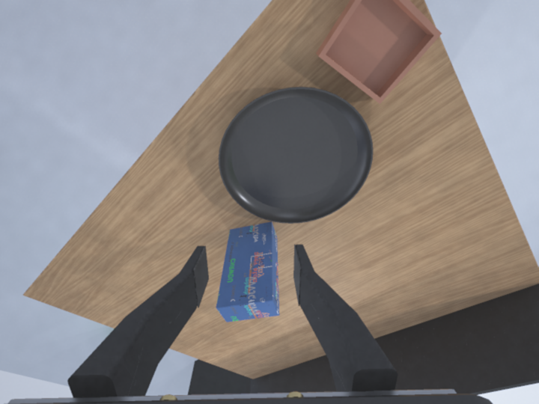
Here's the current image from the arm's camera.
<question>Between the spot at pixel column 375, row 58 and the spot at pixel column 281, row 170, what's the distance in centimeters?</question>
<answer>17.2 centimetres.</answer>
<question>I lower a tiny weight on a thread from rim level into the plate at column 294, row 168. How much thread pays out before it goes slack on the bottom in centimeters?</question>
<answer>1.8 centimetres.</answer>
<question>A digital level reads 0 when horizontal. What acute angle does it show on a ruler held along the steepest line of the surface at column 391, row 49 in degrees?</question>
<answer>0°.</answer>
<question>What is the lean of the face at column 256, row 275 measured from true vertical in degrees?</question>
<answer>0°.</answer>
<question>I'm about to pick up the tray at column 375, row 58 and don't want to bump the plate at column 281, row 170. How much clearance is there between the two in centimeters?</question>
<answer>1.8 centimetres.</answer>
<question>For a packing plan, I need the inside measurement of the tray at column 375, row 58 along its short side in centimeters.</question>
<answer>7.0 centimetres.</answer>
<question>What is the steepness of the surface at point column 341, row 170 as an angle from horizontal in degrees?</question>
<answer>0°.</answer>
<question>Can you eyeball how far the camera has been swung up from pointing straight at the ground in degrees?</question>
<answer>38°.</answer>
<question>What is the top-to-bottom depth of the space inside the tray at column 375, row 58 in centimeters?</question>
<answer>1.5 centimetres.</answer>
